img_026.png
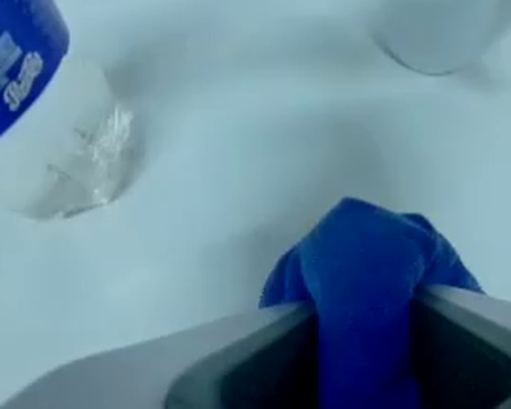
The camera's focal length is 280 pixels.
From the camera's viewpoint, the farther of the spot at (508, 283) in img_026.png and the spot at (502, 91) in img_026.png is the spot at (502, 91) in img_026.png.
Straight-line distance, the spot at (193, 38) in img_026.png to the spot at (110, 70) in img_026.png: five centimetres.
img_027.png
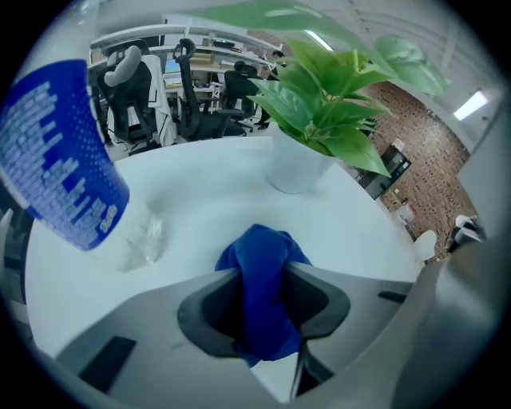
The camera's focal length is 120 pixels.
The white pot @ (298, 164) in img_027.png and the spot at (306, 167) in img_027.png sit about one centimetre from each other.
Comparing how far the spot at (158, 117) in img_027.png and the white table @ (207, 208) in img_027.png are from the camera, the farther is the spot at (158, 117) in img_027.png.
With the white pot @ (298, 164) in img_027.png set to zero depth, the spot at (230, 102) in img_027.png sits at one hundred thirty-one centimetres.
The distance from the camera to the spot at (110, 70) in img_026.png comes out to sixteen centimetres.
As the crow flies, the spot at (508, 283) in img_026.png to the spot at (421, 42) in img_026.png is sixteen centimetres.
